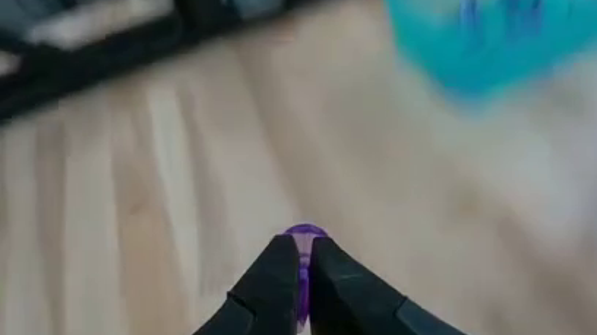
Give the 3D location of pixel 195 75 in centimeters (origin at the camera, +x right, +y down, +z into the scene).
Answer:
(-10.3, -9.2, 47.3)

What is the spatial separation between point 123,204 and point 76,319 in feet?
0.324

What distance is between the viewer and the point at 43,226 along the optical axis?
1.235ft

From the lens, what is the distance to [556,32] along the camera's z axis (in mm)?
353

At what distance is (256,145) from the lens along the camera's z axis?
393 mm

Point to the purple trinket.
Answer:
(306, 234)

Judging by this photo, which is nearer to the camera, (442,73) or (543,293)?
(543,293)

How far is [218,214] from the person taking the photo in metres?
0.353

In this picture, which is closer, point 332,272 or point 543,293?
point 332,272

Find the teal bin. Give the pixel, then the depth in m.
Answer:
[526,2], 0.445 m

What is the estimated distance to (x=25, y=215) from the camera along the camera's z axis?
389 millimetres

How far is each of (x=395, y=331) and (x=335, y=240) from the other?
0.256 meters

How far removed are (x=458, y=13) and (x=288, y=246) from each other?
1.360ft

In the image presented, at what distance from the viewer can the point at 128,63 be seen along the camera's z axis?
0.489 metres

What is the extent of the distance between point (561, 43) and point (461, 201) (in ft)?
0.482

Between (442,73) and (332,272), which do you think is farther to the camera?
(442,73)

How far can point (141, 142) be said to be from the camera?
42.3 centimetres

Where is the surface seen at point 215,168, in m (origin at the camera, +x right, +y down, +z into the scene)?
(-0.067, 0.001, 0.384)

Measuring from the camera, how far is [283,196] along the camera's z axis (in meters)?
0.353
